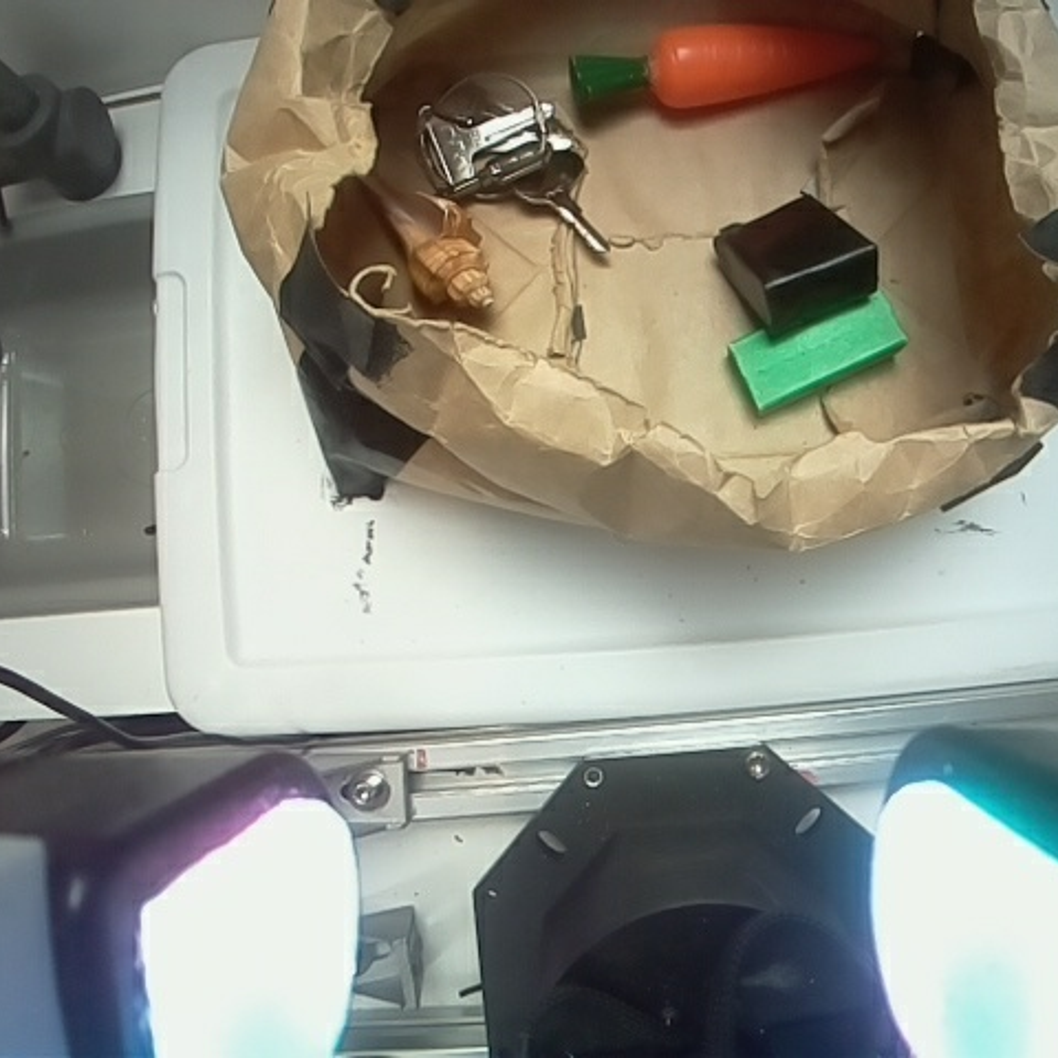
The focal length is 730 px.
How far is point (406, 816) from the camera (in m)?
0.279
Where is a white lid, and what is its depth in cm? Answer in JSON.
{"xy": [695, 596], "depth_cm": 28.1}
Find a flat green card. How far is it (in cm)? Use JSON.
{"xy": [816, 355], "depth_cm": 26.9}
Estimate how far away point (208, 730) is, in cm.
28.5
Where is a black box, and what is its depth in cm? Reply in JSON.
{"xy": [796, 261], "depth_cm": 25.1}
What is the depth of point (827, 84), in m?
0.292
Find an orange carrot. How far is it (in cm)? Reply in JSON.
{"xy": [757, 60], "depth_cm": 27.5}
